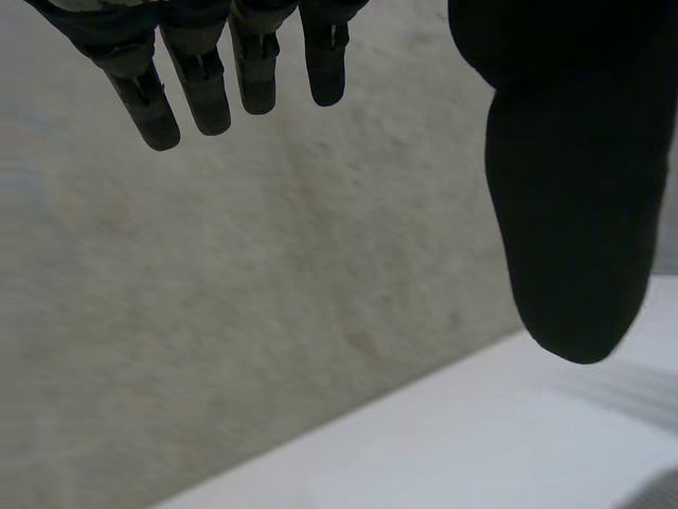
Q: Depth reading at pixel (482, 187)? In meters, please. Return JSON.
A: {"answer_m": 0.766}
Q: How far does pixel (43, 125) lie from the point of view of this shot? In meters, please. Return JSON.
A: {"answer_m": 0.553}
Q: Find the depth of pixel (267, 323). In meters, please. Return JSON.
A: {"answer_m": 0.641}
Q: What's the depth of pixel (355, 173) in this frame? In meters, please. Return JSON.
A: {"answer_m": 0.688}
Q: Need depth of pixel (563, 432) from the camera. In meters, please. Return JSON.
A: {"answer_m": 0.478}
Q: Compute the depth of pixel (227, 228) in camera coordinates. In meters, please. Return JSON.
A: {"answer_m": 0.624}
